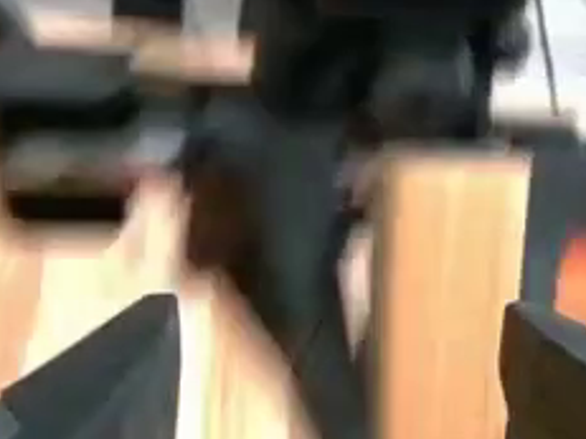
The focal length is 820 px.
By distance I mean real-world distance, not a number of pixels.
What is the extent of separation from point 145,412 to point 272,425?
0.324 meters

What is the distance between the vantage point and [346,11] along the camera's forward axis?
17.6 centimetres

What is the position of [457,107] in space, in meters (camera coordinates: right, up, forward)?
(0.037, 0.025, 0.184)

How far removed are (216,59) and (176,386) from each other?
59.0 cm

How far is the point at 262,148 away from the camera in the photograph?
0.167 meters

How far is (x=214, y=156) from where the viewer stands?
169 millimetres

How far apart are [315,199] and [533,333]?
7.4 cm

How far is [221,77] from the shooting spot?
2.126 ft

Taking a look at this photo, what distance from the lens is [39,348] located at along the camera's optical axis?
409 millimetres

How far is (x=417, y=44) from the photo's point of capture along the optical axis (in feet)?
0.597

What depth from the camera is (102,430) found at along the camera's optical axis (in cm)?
7.1

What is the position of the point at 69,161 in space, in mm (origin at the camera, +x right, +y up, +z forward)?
(-54, 14, 198)

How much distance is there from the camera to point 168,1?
77.7 centimetres

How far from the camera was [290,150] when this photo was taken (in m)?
0.167

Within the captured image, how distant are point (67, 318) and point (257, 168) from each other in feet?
0.954

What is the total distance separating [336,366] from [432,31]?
7.8cm

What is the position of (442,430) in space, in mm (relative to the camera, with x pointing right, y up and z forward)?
(26, -37, 146)
